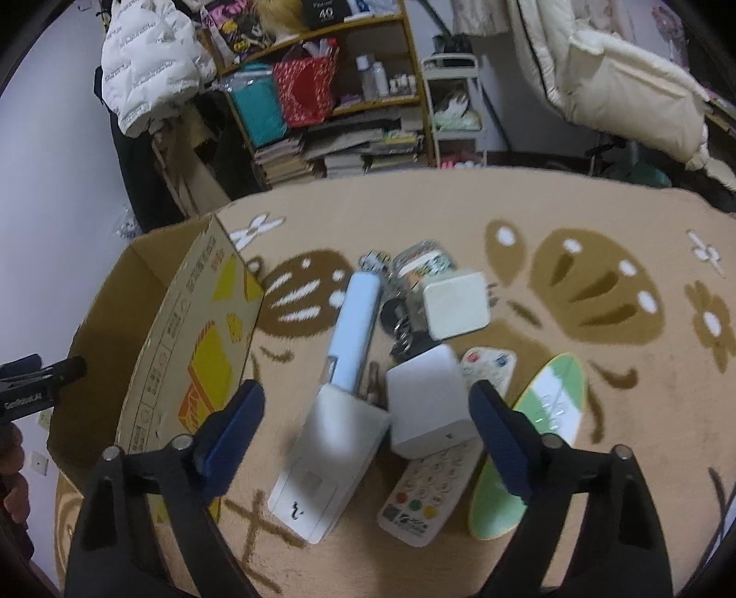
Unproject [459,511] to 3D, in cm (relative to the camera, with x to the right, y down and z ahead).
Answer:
(6.0, 13.4, 14.2)

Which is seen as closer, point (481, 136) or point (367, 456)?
point (367, 456)

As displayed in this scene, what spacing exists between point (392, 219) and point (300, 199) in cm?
18.0

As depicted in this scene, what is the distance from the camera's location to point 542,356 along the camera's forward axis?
190 mm

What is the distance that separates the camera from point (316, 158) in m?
1.00

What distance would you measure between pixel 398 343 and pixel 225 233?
7.03 inches

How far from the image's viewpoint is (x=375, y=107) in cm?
85.1

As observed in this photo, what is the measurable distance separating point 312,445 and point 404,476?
6.5cm

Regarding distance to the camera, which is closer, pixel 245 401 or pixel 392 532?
pixel 245 401

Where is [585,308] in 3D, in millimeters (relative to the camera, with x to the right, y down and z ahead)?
(197, 3, 201)

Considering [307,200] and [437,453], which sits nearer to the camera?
[437,453]

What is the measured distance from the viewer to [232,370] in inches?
8.87

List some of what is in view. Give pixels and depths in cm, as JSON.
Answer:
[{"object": "remote", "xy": [421, 498], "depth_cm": 14.5}, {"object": "pale blue tube", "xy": [356, 329], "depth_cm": 22.2}]

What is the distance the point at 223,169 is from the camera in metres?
0.99

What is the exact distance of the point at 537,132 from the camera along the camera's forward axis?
38.29 inches

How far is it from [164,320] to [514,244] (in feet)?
1.04

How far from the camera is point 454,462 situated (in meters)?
0.15

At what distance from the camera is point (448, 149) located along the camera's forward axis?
97.6 cm
